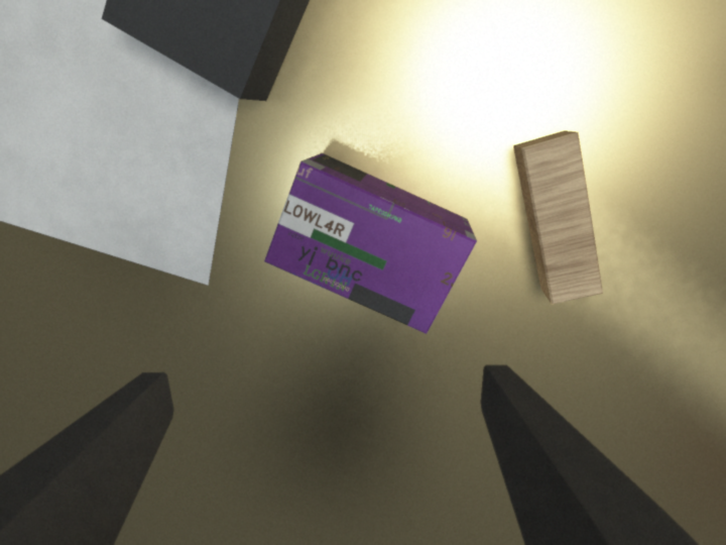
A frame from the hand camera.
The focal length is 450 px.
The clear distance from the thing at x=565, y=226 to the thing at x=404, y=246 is 1.0in.
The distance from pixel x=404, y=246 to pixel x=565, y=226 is 2.6in.
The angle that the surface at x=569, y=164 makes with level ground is 0°.
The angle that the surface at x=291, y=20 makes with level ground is 90°.
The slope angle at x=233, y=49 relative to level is 0°.
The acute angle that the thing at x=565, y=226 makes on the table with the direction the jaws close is 74°.
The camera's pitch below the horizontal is 69°.
